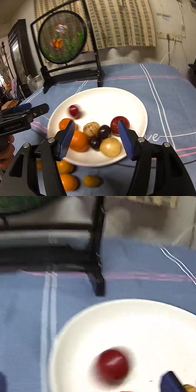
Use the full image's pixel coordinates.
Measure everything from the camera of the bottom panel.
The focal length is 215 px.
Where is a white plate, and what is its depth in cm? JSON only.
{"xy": [156, 320], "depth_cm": 30.5}
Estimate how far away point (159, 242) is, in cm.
107.1
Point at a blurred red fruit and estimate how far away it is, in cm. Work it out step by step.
Location: (113, 365)
Endpoints: (95, 368), (130, 365)
Size in the image = √((130 - 95)² + (368 - 365)²) = 35 px
Real size ≈ 3.5 cm
Distance from the camera = focal length × real size / size in the image = 215 × 3.5 / 35 = 21.5 cm
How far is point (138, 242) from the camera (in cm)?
58.2
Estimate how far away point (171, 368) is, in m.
0.250
